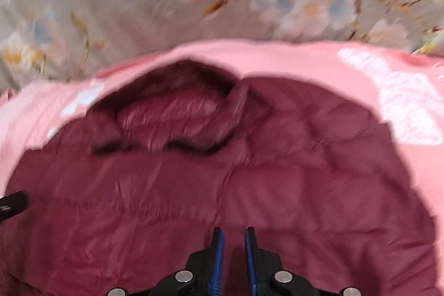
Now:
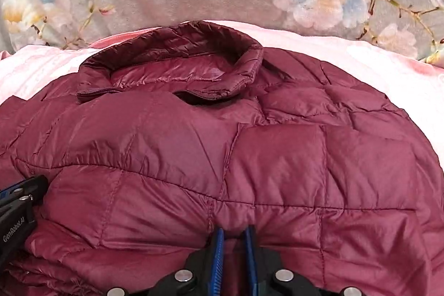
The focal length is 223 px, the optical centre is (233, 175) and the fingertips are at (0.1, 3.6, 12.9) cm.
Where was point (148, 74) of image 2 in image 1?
[149, 114]
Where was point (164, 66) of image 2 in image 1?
[163, 103]
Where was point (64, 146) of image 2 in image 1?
[84, 197]
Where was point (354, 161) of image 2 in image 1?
[328, 193]
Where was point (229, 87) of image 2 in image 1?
[217, 133]
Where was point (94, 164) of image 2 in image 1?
[110, 210]
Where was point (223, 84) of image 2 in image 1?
[211, 132]
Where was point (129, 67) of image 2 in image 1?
[132, 105]
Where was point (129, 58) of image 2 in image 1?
[130, 98]
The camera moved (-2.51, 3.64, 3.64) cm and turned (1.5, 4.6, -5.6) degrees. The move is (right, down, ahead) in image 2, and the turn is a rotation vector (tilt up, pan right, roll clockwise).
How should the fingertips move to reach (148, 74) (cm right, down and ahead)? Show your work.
Match in image 1: (149, 114)
Lens distortion: too large to triangulate
Estimated depth ≈ 24.7 cm
Right of the camera ≈ -10.8 cm
Down from the camera ≈ -12.7 cm
Offset = (right, down, depth) − fingertips = (-10.8, -12.7, 24.7) − (0.1, 3.6, 12.9) = (-10.9, -16.3, 11.8) cm
Between the fingers? no
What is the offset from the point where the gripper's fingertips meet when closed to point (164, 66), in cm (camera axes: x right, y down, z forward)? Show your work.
Match in image 1: (163, 103)
Lens distortion: too large to triangulate
Estimated depth ≈ 25.4 cm
Right of the camera ≈ -8.9 cm
Down from the camera ≈ -14.0 cm
Offset = (right, down, depth) − fingertips = (-8.9, -14.0, 25.4) − (0.1, 3.6, 12.9) = (-9.0, -17.6, 12.5) cm
Between the fingers? no
